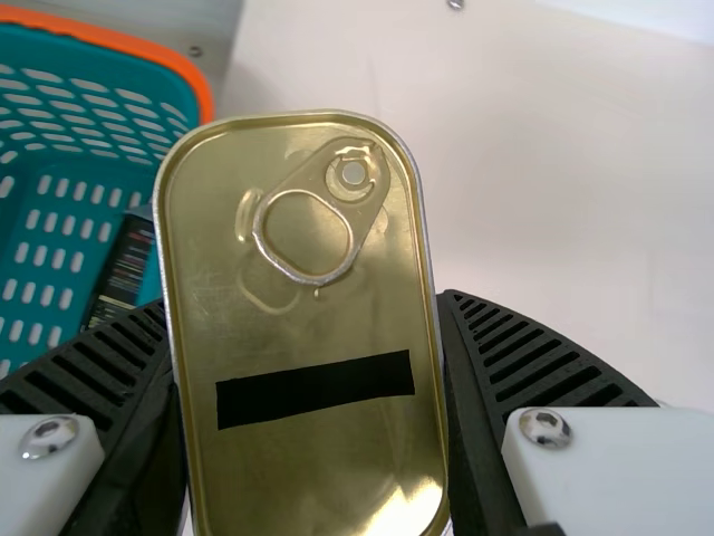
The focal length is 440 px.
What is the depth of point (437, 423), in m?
0.10
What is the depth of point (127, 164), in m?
0.44
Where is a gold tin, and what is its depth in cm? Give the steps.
Location: (298, 287)
Endpoints: (171, 346), (434, 314)
Apparent span = √((434 − 171)² + (346 − 314)²) = 265 px
Real span ≈ 5.6 cm
Depth = focal length × real span ÷ apparent span = 440 × 5.6 ÷ 265 = 9.3 cm
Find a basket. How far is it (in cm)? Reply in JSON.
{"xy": [97, 101], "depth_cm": 34.3}
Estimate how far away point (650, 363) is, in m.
0.33
